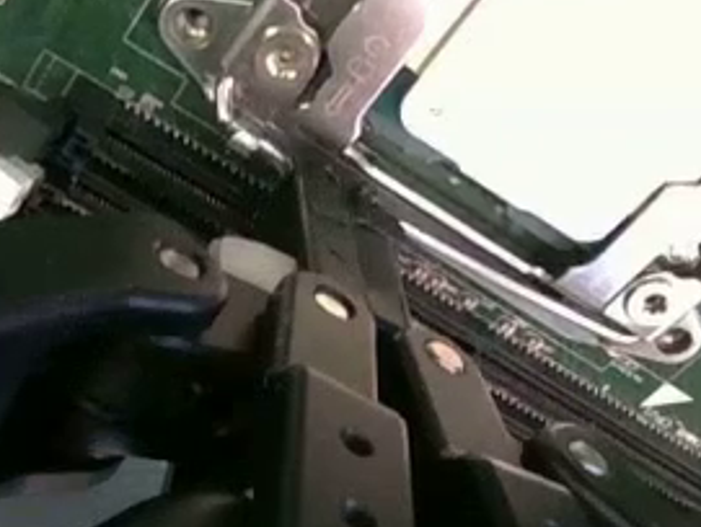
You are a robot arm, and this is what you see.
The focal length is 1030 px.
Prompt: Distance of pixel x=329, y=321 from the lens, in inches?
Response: approx. 4.6in

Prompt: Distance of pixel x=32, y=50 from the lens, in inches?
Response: approx. 5.7in

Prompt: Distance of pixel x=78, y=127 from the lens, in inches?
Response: approx. 5.4in

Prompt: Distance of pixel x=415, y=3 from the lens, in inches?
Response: approx. 5.3in

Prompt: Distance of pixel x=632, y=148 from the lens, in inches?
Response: approx. 5.8in

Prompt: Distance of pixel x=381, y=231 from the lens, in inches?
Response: approx. 6.0in

